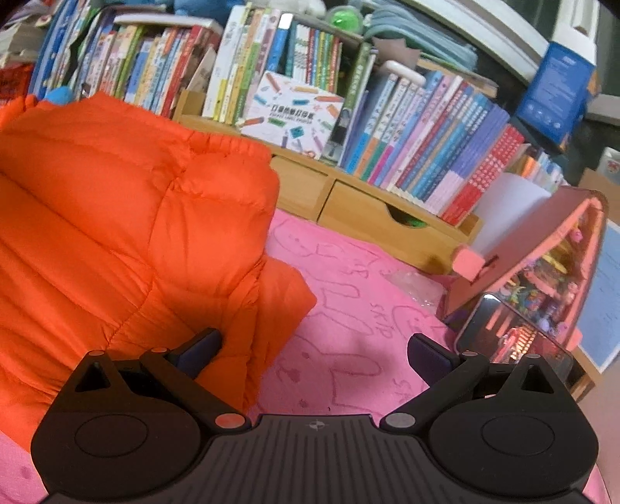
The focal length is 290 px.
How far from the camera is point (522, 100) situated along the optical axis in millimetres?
335

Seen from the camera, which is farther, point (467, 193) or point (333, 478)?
point (467, 193)

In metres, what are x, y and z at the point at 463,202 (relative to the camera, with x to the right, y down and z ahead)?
(0.237, -0.103, 0.418)

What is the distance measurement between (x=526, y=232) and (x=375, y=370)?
252mm

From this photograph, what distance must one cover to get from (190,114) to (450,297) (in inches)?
17.38

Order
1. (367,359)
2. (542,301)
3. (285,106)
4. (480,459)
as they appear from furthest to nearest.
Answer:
(285,106) > (542,301) > (367,359) > (480,459)

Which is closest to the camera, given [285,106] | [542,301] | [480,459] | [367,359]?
[480,459]

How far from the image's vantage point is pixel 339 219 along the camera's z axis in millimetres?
391

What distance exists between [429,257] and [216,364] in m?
0.373

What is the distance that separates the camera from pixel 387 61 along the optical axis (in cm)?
32.0

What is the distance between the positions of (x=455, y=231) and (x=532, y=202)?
0.134 metres

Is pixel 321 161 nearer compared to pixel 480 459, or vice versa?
pixel 480 459

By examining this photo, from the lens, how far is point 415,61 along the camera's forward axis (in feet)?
1.079

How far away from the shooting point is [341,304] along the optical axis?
0.870 feet

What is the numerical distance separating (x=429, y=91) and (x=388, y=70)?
6.5 centimetres

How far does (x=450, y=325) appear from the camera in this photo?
11.77 inches

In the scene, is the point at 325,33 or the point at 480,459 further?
the point at 325,33

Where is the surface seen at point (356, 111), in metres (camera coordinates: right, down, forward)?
(0.058, -0.224, 0.374)

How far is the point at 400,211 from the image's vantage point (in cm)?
40.2

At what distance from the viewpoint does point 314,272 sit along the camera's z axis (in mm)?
296

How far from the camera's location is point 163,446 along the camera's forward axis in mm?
43

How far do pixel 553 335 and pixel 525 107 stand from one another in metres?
0.362

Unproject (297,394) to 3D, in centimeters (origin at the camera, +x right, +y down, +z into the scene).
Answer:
(-1.1, 7.5, 15.9)
